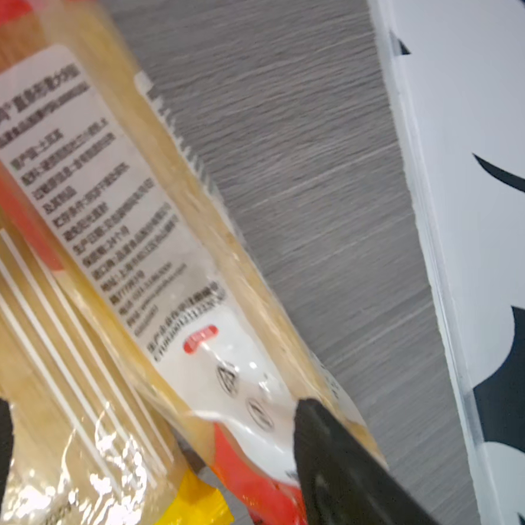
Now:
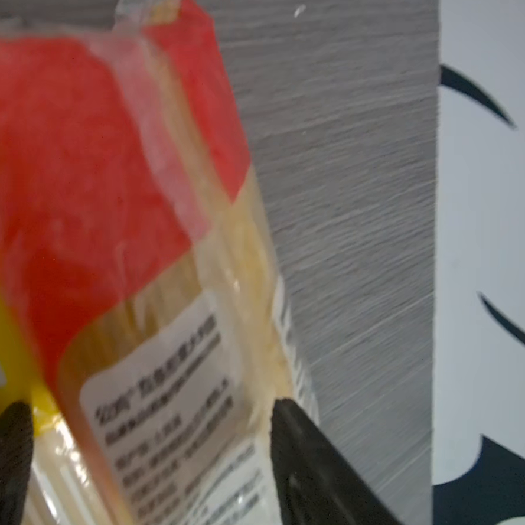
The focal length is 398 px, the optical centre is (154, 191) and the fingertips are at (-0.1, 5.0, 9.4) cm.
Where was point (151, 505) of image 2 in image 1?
[55, 202]
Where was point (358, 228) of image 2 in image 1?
[286, 78]
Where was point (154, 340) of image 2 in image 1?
[17, 67]
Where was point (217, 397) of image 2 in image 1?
[98, 129]
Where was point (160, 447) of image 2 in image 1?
[48, 154]
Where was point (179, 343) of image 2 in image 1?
[43, 75]
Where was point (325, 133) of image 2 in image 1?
out of view
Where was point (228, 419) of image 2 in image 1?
[113, 147]
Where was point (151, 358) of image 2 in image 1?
[19, 81]
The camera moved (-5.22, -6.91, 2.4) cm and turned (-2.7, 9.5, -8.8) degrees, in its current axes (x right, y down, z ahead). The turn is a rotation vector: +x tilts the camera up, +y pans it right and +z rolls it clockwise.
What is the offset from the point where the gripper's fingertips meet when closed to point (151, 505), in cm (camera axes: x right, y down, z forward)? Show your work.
Match in image 1: (55, 202)
Lens distortion: small
With the camera's turn undone = (55, 202) rotated by (2.7, -9.5, 8.8) degrees = (-18, 162)
Parallax in y = 162 - 505 = -343 px
Pixels from centre = 162 - 191 = -29 px
Depth = (focal length * move down - pixels from centre * move ahead) / parallax = (398 * (-6.91) - (-29) * 2.4) / (-343) = (-2750.18 - (-69.6)) / (-343) = -2680.58 / (-343) = 7.8 cm
Right of the camera ~ 0.0 cm
Down from the camera ~ 5.8 cm
Offset = (right, down, depth) - fingertips = (0.0, 5.8, 7.8) - (-0.1, 5.0, 9.4) = (0.1, 0.8, -1.6) cm
If I closed now, would that point be between the fingertips? yes
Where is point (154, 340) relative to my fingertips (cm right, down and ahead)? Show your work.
Match in image 1: (17, 67)
Lens distortion: small
With the camera's turn undone = (17, 67) rotated by (2.7, -9.5, 8.8) degrees = (-40, 10)
Parallax in y = 10 - 340 = -330 px
Pixels from centre = 10 - 191 = -181 px
Depth = (focal length * move down - pixels from centre * move ahead) / parallax = (398 * (-6.91) - (-181) * 2.4) / (-330) = (-2750.18 - (-434.4)) / (-330) = -2315.78 / (-330) = 7.0 cm
Right of the camera = (x - centre x) * depth / focal length = (154 - 154) * 7.0 / 398 = 0.0 cm
Down from the camera = (y - centre y) * depth / focal length = (340 - 191) * 7.0 / 398 = 2.6 cm
Offset = (right, down, depth) - fingertips = (0.0, 2.6, 7.0) - (-0.1, 5.0, 9.4) = (0.1, -2.4, -2.4) cm
If I closed now, would that point be between the fingertips? no
